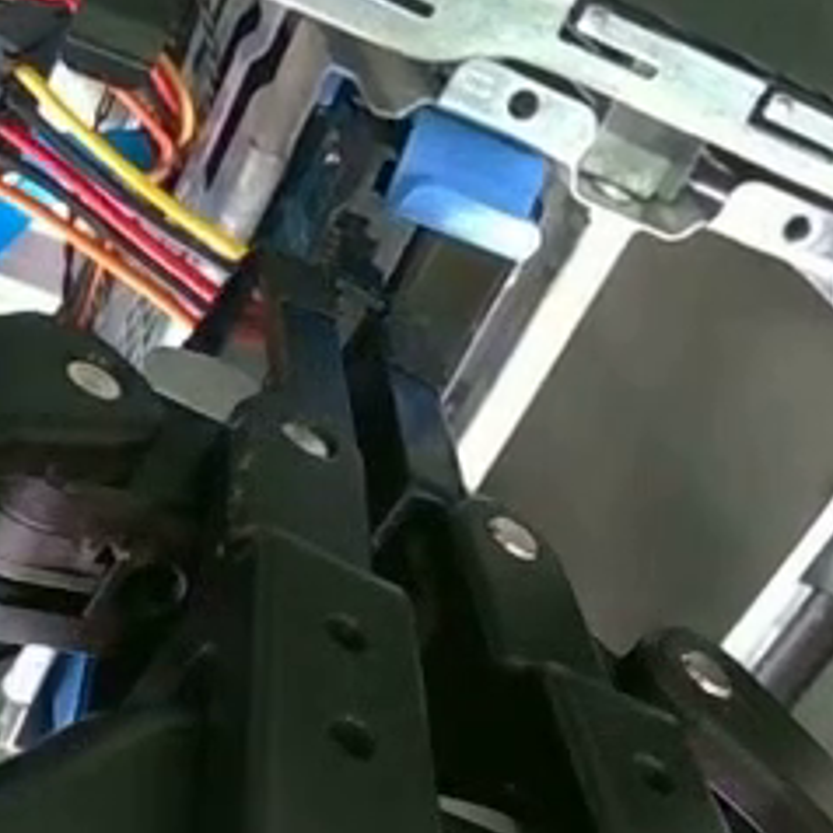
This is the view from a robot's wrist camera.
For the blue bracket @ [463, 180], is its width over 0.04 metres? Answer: no
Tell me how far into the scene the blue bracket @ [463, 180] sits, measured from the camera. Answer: 15.1 centimetres
